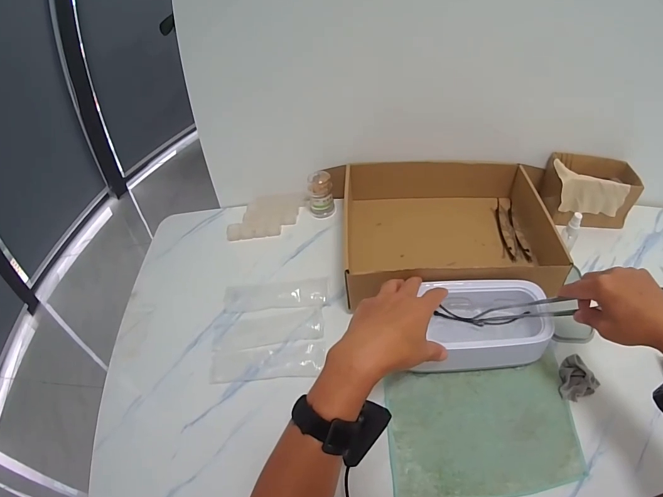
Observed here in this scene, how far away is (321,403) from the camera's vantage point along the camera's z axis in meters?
0.32

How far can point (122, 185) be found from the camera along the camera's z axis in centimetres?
236.9

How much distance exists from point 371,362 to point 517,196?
1.572ft

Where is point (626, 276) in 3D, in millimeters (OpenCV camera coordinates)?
(291, 21, 302)

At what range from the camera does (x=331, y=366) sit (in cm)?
34.4

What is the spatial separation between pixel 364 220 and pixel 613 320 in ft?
1.51

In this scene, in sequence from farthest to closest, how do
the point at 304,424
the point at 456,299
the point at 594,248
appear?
the point at 594,248 > the point at 456,299 > the point at 304,424

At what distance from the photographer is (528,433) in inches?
15.34

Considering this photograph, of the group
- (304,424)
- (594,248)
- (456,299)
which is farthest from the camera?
(594,248)

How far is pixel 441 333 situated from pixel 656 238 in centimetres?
55.9

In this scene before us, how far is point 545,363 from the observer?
1.470 feet

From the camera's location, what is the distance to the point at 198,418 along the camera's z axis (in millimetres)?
477

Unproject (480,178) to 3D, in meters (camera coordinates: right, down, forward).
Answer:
(0.283, -0.143, 0.704)

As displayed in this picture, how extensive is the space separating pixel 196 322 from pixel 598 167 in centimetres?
78.3

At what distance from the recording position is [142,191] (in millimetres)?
2337

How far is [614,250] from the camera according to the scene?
58.6 cm

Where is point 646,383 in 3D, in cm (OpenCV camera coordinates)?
(45.2, 19.1, 39.7)

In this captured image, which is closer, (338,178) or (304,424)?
(304,424)

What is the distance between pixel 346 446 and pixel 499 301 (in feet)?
0.93

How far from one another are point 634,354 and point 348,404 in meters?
0.46

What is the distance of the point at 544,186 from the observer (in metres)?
0.67

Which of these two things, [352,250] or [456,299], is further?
[352,250]
